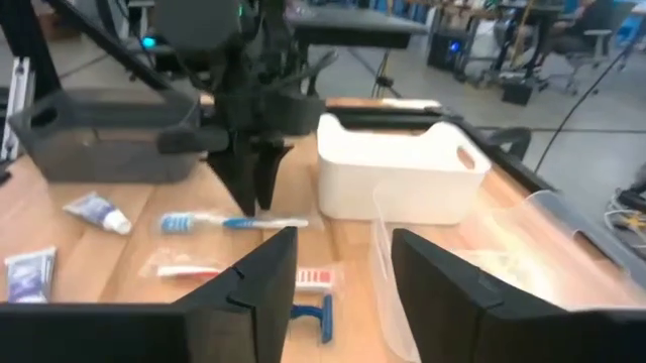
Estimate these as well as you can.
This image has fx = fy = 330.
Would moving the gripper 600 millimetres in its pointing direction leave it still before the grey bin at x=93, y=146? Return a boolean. false
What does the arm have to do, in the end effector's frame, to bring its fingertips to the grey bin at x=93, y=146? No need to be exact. 285 millimetres left / 41 millimetres down / 288 millimetres forward
